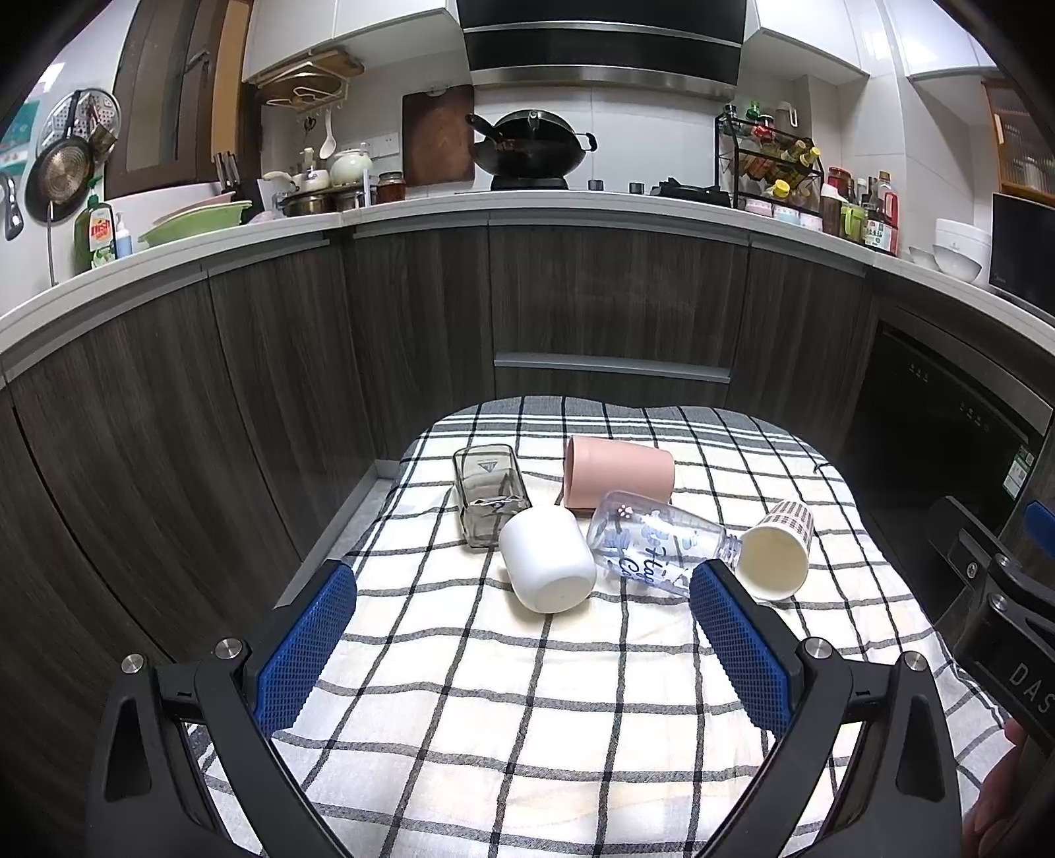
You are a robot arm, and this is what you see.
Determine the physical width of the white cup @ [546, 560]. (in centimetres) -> About 6.2 centimetres
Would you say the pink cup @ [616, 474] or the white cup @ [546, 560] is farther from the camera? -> The pink cup
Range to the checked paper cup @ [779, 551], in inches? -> About 11.1 inches
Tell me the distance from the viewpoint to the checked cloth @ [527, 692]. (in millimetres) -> About 242 millimetres
